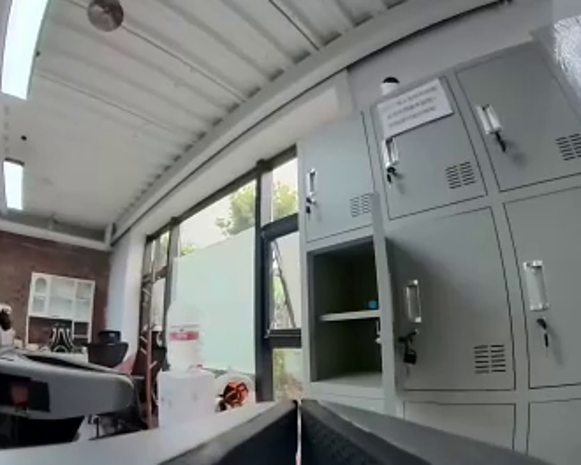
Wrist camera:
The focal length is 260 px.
Operator: I'd like to know the distance between the point at 483,76 and the point at 208,358.
a. 14.8 ft
b. 9.1 ft
Robot: b. 9.1 ft
Operator: I'd like to know the distance between the point at 132,164 and the point at 99,228.
a. 10.3 ft
b. 7.4 ft
Robot: b. 7.4 ft
Operator: I'd like to know the distance between the point at 178,145 and the point at 433,162.
a. 8.3 ft
b. 4.9 ft
c. 14.2 ft
Robot: a. 8.3 ft
Operator: What is the distance between the camera and the point at 483,76?
a. 5.5 ft
b. 3.4 ft
c. 1.3 ft
d. 2.1 ft
Robot: d. 2.1 ft
Operator: Could you estimate how much farther the point at 132,164 is from the camera than the point at 433,162?
a. 4.6 ft
b. 3.1 ft
c. 6.9 ft
d. 2.1 ft
Robot: c. 6.9 ft
Operator: Find the depth of the point at 178,145.
a. 0.8 ft
b. 3.9 ft
c. 1.8 ft
d. 8.5 ft
Robot: d. 8.5 ft
Operator: Distance of the point at 169,168 from the lens?
a. 2.0 ft
b. 9.5 ft
c. 4.3 ft
Robot: b. 9.5 ft
Operator: The point at 208,358 — depth?
a. 7.8 ft
b. 11.2 ft
c. 5.4 ft
d. 3.7 ft
Robot: a. 7.8 ft
